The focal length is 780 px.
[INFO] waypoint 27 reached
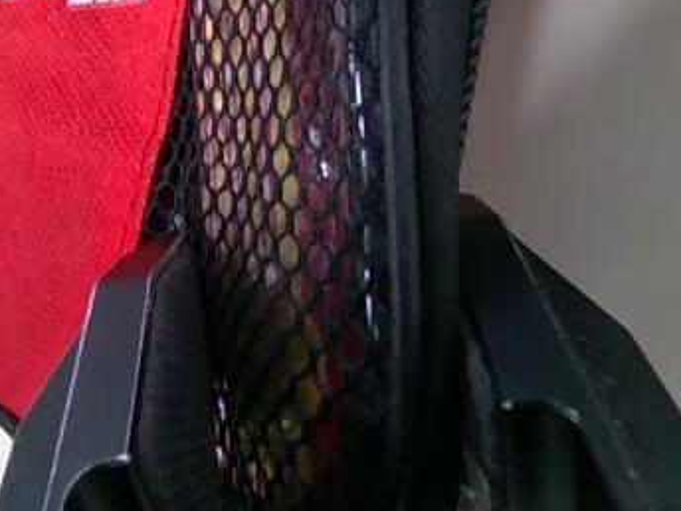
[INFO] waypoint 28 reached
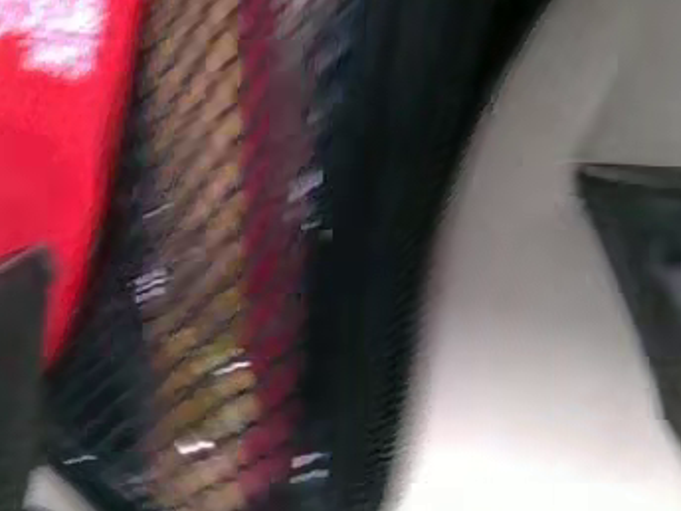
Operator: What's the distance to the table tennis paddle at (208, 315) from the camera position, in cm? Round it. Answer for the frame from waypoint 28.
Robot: approx. 11 cm
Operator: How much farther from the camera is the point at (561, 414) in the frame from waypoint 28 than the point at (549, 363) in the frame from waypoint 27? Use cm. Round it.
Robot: 4 cm
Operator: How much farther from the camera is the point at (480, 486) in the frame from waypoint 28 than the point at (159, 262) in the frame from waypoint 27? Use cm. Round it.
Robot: 3 cm
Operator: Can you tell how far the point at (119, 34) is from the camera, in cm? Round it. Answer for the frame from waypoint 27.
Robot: approx. 11 cm
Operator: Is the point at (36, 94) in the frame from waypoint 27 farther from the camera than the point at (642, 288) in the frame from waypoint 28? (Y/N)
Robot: Y
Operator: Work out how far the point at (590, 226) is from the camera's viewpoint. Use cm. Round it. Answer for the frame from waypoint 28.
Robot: approx. 10 cm
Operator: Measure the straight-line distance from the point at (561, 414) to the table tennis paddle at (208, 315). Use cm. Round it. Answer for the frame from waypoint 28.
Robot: approx. 5 cm
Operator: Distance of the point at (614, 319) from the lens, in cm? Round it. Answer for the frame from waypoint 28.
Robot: approx. 10 cm
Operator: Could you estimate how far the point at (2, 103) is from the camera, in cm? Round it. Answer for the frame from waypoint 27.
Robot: approx. 12 cm
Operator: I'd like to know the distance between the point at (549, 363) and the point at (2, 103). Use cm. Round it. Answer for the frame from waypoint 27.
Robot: approx. 10 cm
